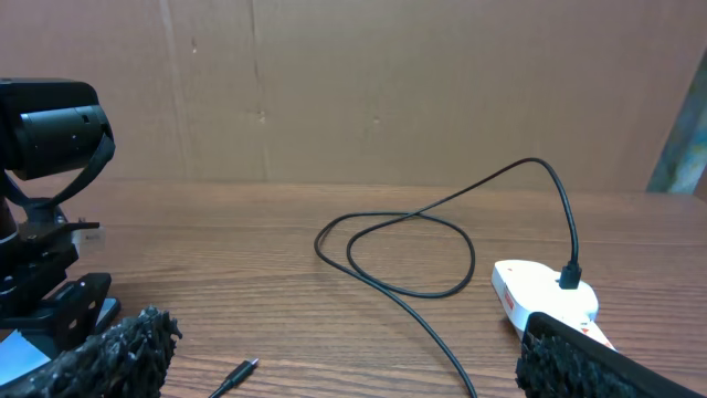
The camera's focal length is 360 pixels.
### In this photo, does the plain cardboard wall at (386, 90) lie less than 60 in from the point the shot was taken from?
Yes

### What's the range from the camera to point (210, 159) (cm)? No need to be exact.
64

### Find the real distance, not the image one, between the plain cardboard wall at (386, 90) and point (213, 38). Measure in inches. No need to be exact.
11

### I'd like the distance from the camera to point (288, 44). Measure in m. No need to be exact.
0.56

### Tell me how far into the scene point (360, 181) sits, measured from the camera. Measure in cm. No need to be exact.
64

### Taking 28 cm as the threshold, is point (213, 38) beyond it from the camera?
Yes

